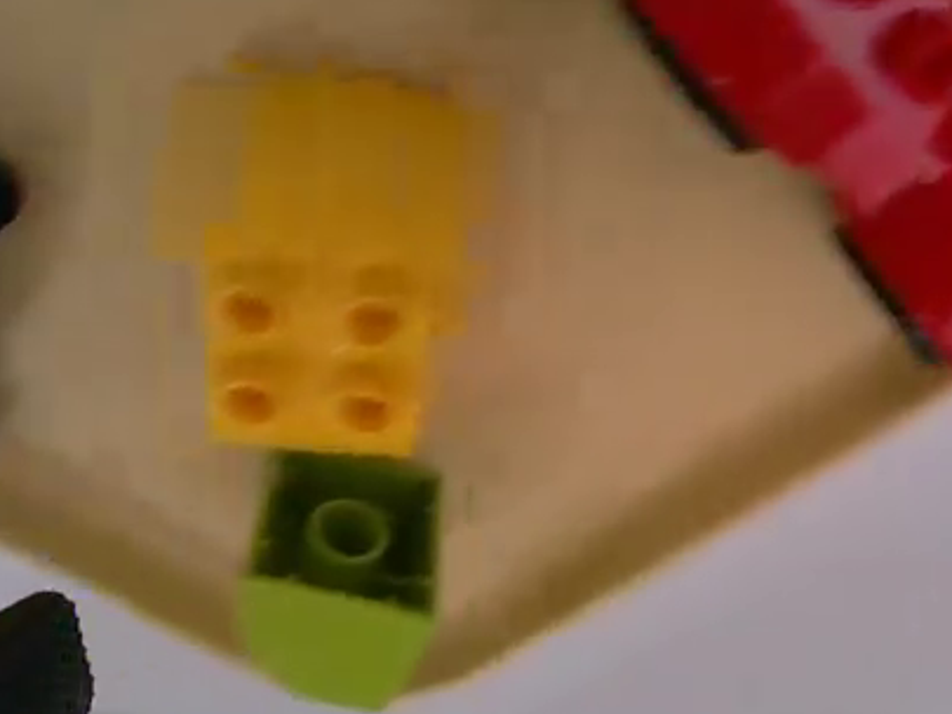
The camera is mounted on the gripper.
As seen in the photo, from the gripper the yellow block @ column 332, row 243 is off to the left.
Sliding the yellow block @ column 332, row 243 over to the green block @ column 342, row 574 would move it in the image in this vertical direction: down.
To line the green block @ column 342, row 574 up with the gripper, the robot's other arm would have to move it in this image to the right.
